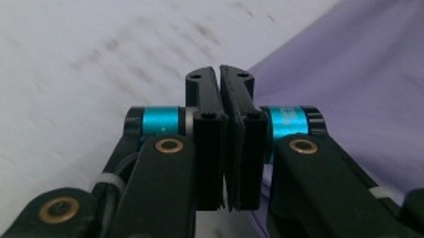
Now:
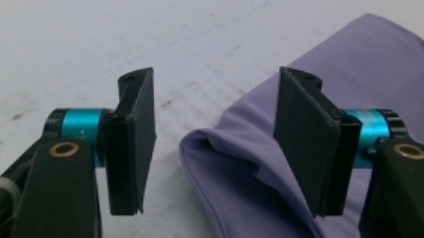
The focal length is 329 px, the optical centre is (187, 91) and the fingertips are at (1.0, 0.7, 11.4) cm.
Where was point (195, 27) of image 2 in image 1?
out of view
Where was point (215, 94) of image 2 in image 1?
[168, 31]
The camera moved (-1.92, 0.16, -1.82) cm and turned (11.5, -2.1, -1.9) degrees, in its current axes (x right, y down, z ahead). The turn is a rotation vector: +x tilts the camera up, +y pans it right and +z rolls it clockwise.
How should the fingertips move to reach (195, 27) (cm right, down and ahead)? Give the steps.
Match in image 1: out of view, so can't triangulate
Depth: about 23.7 cm
Right of the camera = (x - centre x) * depth / focal length = (195 - 187) * 23.7 / 329 = 0.6 cm
Down from the camera = (y - centre y) * depth / focal length = (27 - 91) * 23.7 / 329 = -4.6 cm
From the fingertips = (right, down, depth) - fingertips = (0.6, -4.6, 23.7) - (1.0, 0.7, 11.4) = (-0.4, -5.3, 12.3) cm
Would the fingertips close on that exact spot? no
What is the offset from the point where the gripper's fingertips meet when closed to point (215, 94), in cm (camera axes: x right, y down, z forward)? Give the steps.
Match in image 1: (168, 31)
Lens distortion: small
Corrected for the turn = (168, 31) rotated by (-11.5, 2.1, 1.9) degrees = (181, 97)
Disparity in x = 181 - 215 = -34 px
Pixels from centre = 181 - 187 = -6 px
Depth = (focal length * move right - pixels from centre * move ahead) / disparity = (329 * (-1.92) - (-6) * (-1.82)) / (-34) = (-631.68 - 10.92) / (-34) = -642.6 / (-34) = 18.9 cm
Right of the camera = (x - centre x) * depth / focal length = (215 - 187) * 18.9 / 329 = 1.6 cm
Down from the camera = (y - centre y) * depth / focal length = (94 - 91) * 18.9 / 329 = 0.2 cm
From the fingertips = (right, down, depth) - fingertips = (1.6, 0.2, 18.9) - (1.0, 0.7, 11.4) = (0.6, -0.5, 7.5) cm
Would the fingertips close on that exact spot? no
